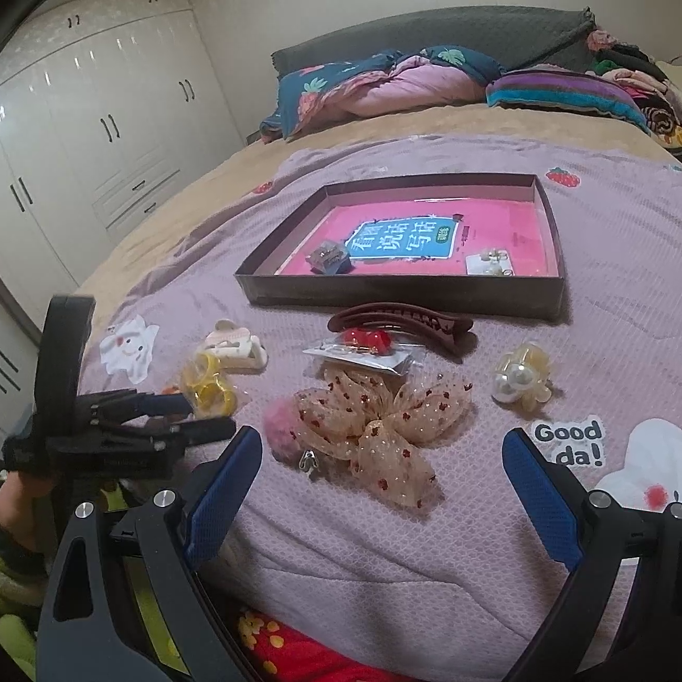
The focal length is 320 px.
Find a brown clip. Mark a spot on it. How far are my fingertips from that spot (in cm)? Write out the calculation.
Where the fingertips would meet: pixel (384, 433), depth ≈ 12.9 cm
Brown clip: pixel (438, 328), depth ≈ 21.6 cm
Ahead = object depth - fingertip depth = 21.6 - 12.9 = 8.7 cm
Right of the fingertips ≈ 3.7 cm
Down from the fingertips ≈ -4.8 cm
Total distance = √(ahead² + right² + down²) = √(8.7² + 3.7² + (-4.8)²) = 10.6 cm
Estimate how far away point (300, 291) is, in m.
0.284
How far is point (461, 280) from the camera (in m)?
0.223
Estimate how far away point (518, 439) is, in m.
0.107
